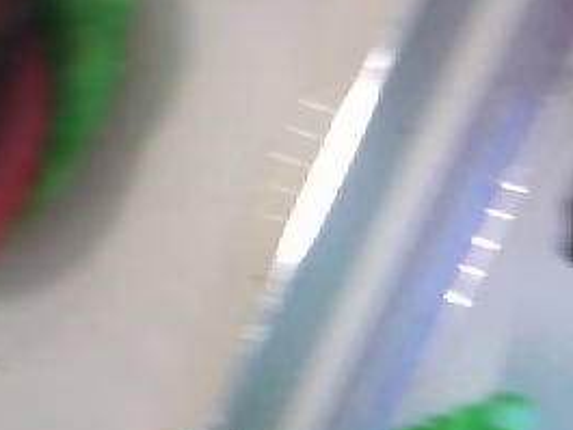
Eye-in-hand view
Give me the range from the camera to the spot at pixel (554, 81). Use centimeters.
Roughly 21.6 centimeters from the viewpoint.
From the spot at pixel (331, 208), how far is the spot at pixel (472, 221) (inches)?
~1.2 inches
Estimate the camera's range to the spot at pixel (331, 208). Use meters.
Approximately 0.227 meters.
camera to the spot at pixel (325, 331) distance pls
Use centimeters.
It's roughly 22.9 centimeters from the lens.
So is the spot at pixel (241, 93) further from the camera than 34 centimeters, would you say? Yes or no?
No
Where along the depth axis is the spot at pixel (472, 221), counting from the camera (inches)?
It's 8.7 inches away.
